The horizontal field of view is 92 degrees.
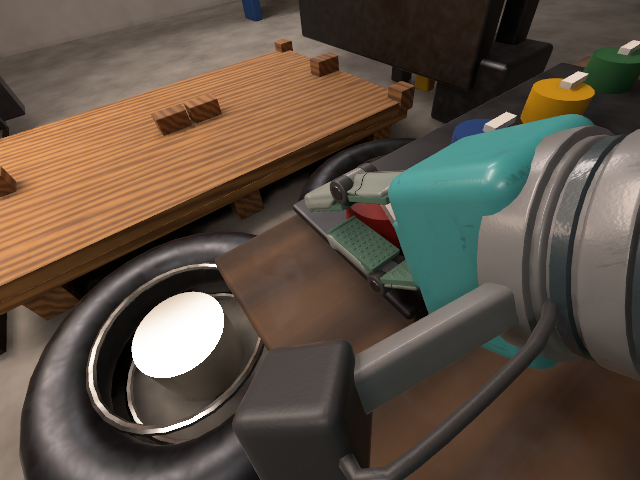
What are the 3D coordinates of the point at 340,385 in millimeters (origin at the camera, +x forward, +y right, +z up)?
(63, 4, -30)

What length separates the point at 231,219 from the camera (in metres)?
1.51

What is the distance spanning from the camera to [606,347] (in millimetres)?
69

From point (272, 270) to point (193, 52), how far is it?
4.00m

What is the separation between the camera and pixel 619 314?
0.206ft

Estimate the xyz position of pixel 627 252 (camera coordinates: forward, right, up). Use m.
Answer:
(0.060, 0.060, -0.002)

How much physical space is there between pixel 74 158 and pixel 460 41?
202.2cm

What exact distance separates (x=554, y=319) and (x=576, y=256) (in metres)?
0.01

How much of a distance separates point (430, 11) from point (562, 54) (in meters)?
1.67

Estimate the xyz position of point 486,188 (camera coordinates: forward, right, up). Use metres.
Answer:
(0.080, 0.043, 0.013)

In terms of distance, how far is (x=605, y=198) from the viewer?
0.07 meters

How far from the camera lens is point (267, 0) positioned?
15.926 ft

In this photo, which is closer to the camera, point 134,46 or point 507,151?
point 507,151

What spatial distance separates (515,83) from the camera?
62.21 inches

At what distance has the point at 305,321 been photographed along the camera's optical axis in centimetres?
20.9

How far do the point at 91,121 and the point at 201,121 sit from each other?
0.72 metres

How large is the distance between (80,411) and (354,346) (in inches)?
37.54

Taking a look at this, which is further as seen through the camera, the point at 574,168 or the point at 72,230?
the point at 72,230

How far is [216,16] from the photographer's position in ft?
14.53

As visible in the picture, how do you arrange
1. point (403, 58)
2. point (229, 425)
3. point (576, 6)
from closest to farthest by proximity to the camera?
point (229, 425) → point (403, 58) → point (576, 6)

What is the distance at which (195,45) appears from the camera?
354.9 cm

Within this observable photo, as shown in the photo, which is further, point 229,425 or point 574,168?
point 229,425

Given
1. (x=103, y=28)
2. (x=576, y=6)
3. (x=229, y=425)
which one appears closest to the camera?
(x=229, y=425)
